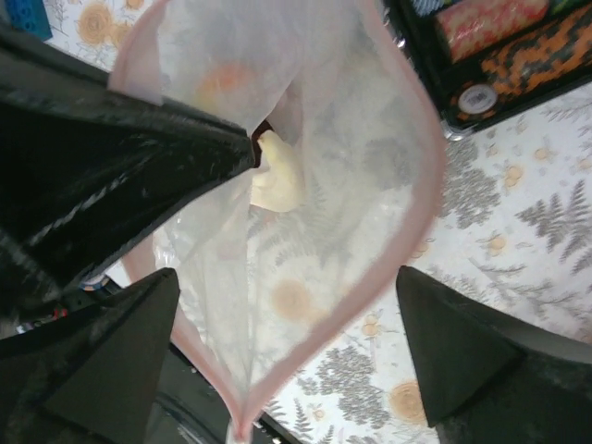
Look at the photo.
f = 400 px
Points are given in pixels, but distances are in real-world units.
distance from point [145, 86] to point [339, 369] is roughly 13.1 in
Seen from the camera, point [363, 270] lies at a depth of 14.6 in.
Between point [548, 70] and point [346, 387], the nearer to the camera turns out to be point [548, 70].
Measured from the camera, point [164, 63] is 16.2 in away.
From point [164, 63] to point [566, 397] it is 17.2 in.
